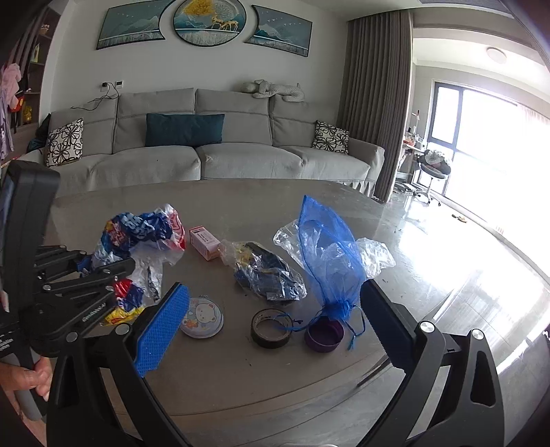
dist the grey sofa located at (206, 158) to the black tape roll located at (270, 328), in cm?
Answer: 124.0 centimetres or so.
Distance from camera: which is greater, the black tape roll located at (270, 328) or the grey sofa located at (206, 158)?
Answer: My answer is the grey sofa.
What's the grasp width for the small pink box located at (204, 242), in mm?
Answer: About 40 millimetres.
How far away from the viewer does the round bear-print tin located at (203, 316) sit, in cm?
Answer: Looks like 23.3 centimetres.
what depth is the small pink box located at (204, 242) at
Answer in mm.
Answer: Estimated at 343 millimetres.
